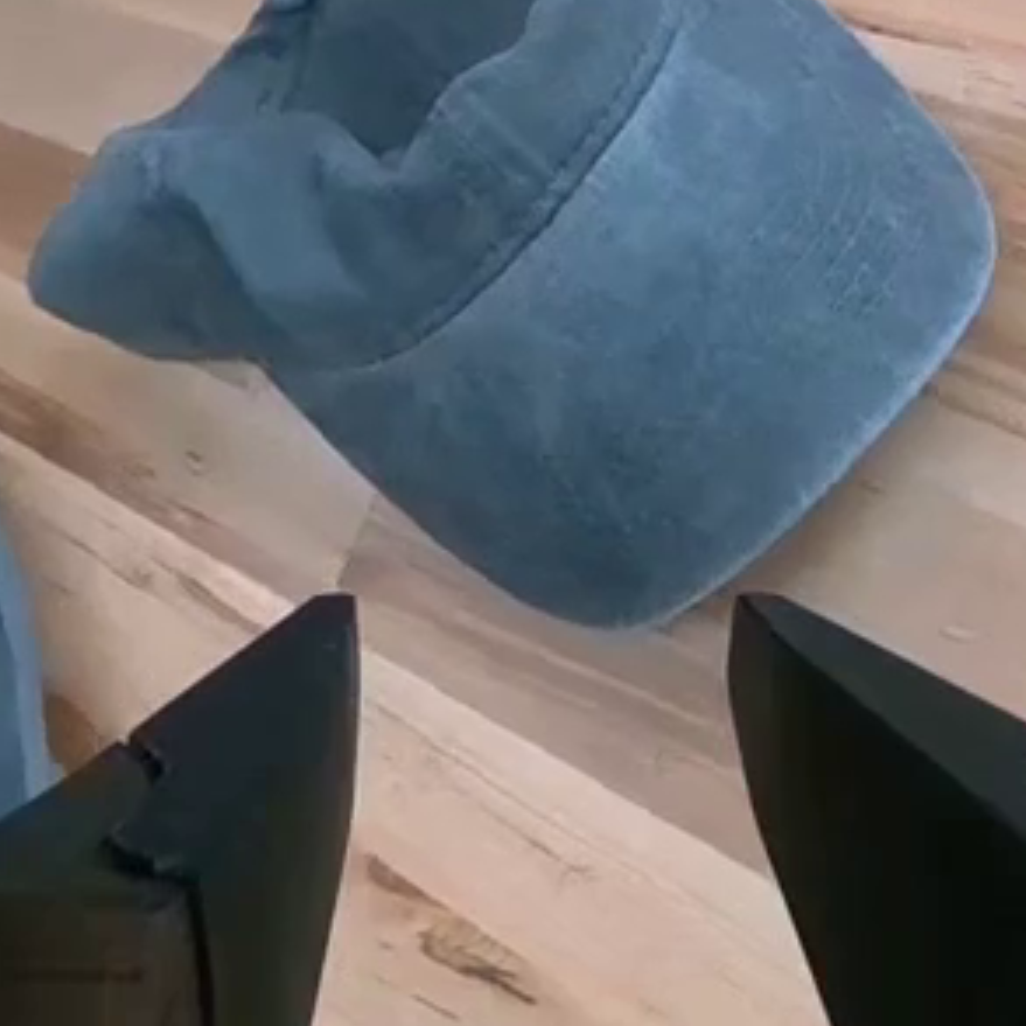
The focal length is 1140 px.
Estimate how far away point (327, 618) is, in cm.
9.9
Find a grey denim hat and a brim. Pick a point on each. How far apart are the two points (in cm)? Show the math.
Grey denim hat: at (548, 194), depth ≈ 22.4 cm
Brim: at (611, 435), depth ≈ 22.3 cm
Gap in the image plane ≈ 4.9 cm
Depth gap = 22.4 − 22.3 = 0.1 cm
Total distance = √(gap in the image plane² + depth gap²) = √(4.9² + 0.1²) = 4.9 cm
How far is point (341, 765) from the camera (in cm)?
9.5
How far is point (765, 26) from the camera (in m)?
0.238
